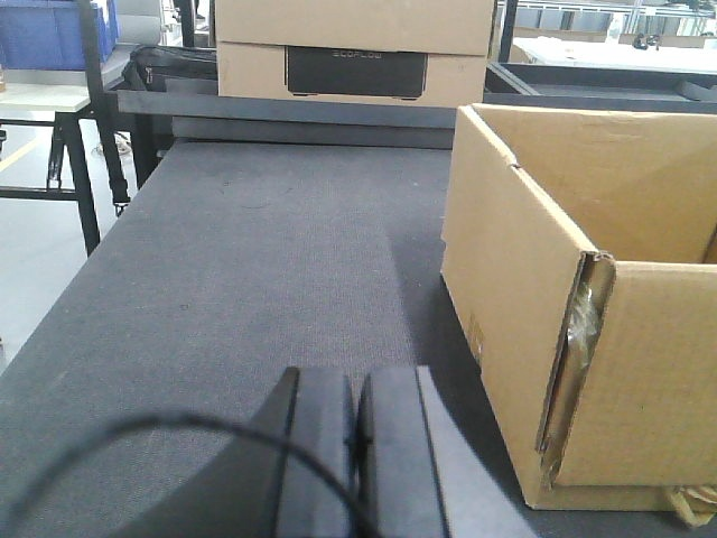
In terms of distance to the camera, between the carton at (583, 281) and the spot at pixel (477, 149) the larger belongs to the spot at pixel (477, 149).
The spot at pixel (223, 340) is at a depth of 515 millimeters.
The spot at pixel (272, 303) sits 572 millimeters from the camera.
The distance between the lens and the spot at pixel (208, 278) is 611 millimeters.
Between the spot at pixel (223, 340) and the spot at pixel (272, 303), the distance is 74 millimeters.
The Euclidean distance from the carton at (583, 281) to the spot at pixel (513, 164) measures 125 millimeters.
